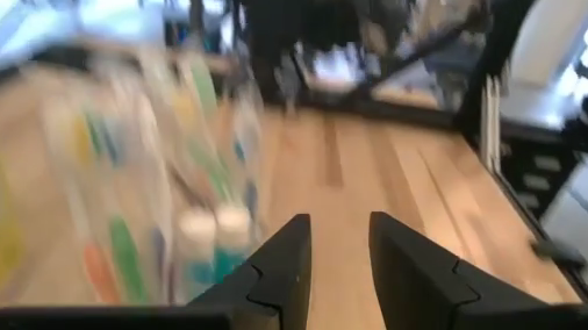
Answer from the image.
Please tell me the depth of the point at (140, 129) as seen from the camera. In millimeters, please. 185 mm
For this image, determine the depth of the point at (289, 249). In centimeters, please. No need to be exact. 8 cm
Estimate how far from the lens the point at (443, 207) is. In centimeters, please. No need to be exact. 46 cm
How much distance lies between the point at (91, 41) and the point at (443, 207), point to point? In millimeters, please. 691 mm
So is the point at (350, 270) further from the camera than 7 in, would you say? yes
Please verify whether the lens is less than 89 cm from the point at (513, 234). yes
